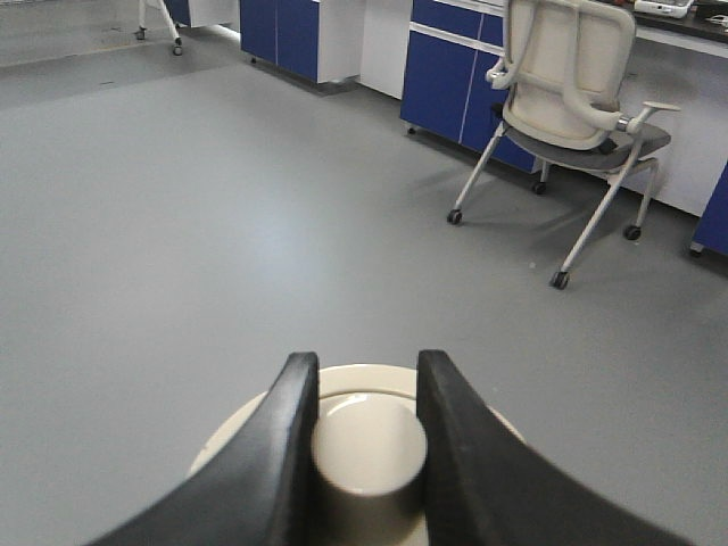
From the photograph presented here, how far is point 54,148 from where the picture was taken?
256.6cm

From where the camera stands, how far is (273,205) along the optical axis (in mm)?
2246

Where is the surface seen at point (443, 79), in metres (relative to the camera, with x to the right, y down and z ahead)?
(0.371, -0.810, 2.612)

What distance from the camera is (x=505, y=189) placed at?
2505mm

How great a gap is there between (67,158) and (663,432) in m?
2.46

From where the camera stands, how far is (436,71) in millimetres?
2625

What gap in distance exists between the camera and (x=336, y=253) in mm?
1984

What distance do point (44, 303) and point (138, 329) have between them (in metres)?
0.31

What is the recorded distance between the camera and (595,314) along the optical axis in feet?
5.84

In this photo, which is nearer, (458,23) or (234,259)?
(234,259)

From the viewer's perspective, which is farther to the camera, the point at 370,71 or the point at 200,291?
the point at 370,71

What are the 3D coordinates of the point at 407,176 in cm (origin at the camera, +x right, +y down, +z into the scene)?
(20.4, -35.0, 255.2)

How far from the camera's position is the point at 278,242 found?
6.614 feet

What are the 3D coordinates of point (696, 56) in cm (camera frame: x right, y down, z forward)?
(124.7, -73.9, 211.8)

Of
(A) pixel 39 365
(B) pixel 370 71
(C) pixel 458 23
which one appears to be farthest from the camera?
(B) pixel 370 71

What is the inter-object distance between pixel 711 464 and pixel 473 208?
4.181 ft

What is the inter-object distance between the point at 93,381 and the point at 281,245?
0.78m

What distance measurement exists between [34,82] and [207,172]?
5.310ft

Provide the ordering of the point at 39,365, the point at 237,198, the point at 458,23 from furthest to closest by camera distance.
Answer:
the point at 458,23, the point at 237,198, the point at 39,365

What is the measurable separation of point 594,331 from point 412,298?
1.824ft

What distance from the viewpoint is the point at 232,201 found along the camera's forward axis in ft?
7.39

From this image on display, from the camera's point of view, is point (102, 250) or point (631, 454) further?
point (102, 250)

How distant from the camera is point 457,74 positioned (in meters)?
2.54
